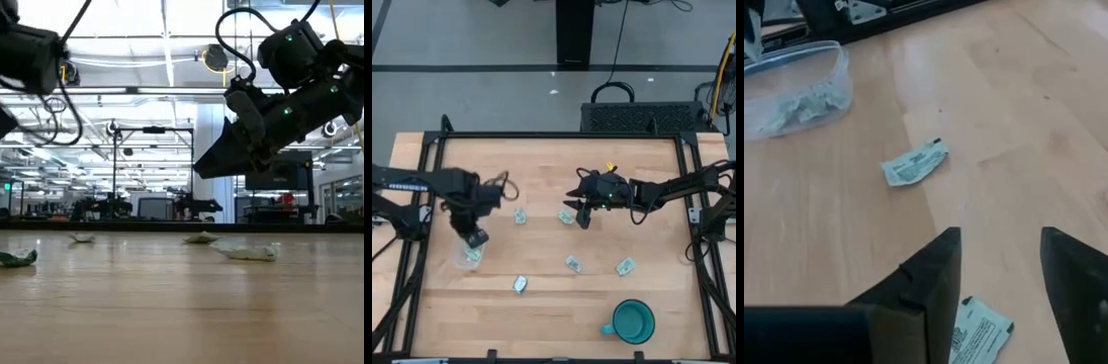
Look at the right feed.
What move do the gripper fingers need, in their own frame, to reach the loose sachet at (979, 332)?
Left by 0.5 centimeters, down by 8.3 centimeters, forward by 4.4 centimeters
